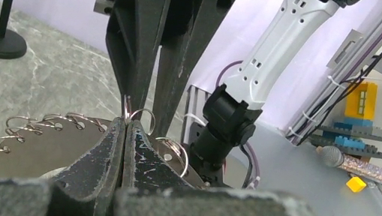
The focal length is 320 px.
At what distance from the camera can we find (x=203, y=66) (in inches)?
33.39

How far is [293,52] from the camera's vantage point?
51.0 cm

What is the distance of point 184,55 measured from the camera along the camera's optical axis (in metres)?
0.167

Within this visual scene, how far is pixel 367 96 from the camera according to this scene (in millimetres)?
953

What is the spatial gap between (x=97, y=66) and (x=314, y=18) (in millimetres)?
464

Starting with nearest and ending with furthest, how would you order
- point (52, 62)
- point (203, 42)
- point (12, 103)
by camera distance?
point (203, 42) < point (12, 103) < point (52, 62)

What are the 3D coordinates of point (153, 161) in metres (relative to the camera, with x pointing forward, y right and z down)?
(0.094, -0.011, 0.015)

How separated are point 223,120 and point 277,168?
0.839 ft

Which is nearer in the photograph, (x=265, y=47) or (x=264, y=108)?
(x=265, y=47)

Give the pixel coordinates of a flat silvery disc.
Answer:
(27,147)

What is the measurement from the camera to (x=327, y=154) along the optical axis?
2.857 ft

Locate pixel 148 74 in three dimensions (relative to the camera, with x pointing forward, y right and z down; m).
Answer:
(0.162, -0.022, -0.017)

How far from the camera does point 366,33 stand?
79.6 cm

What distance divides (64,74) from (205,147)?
31.7 centimetres

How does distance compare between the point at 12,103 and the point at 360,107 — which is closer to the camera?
the point at 12,103

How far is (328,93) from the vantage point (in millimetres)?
842

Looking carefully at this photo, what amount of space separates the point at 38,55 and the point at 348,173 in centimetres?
80.7

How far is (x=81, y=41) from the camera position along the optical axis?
0.785 m
